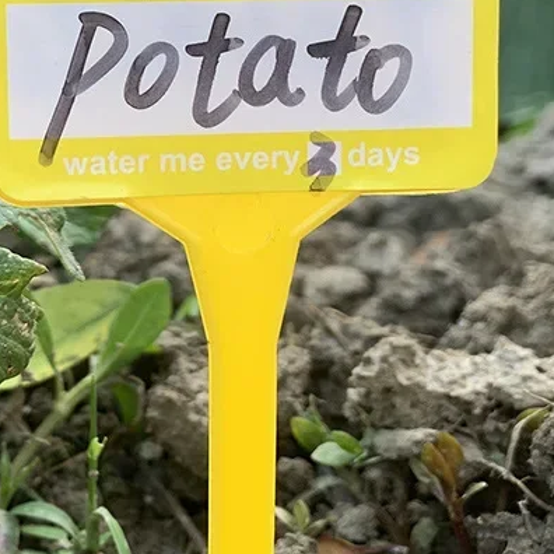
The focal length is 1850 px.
**Question:** How big is the white label strip along its longest side (inches)?
**Answer:** The estimated length of the white label strip is 2.2 inches.

**Question:** If I'm looking through this camera, how far away is the white label strip (inches)?
**Answer:** Seen from the camera, the white label strip lies at a depth of 8.7 inches.

